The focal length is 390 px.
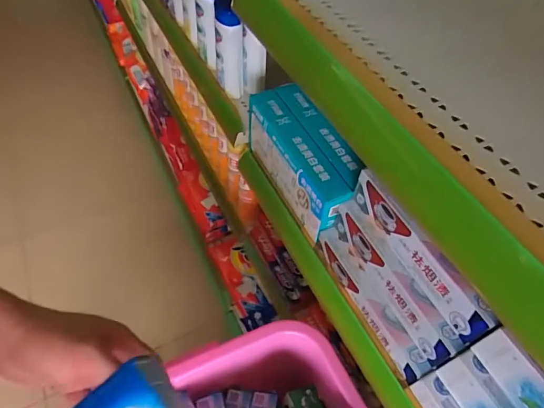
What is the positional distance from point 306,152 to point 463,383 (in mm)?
309

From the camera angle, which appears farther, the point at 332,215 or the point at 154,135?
the point at 154,135

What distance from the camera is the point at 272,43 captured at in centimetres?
39.0

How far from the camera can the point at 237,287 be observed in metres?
1.163

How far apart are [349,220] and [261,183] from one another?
0.230m

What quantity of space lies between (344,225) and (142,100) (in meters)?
1.451

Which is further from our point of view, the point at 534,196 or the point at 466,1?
the point at 466,1

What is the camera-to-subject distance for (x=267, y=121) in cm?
54.8

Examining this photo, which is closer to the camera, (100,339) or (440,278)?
(100,339)

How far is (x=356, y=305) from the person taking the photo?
483mm

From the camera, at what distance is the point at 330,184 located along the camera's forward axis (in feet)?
1.602

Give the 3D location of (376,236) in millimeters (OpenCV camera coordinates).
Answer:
(118, 37, 443)

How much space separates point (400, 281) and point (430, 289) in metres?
0.035

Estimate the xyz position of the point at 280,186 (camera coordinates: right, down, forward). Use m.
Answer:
(0.013, -0.027, 0.588)

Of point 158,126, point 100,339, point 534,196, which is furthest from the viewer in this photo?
point 158,126

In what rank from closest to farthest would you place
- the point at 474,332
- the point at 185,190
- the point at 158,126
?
the point at 474,332, the point at 185,190, the point at 158,126

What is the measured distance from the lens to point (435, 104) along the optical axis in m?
0.322

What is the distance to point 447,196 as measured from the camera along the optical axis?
0.270m

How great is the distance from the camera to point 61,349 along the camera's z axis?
0.287 meters

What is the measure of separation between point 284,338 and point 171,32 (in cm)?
68.1

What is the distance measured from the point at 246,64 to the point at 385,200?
0.361 m

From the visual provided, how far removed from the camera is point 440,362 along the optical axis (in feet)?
1.321

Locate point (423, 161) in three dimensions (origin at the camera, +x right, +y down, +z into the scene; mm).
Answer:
(105, -29, 270)
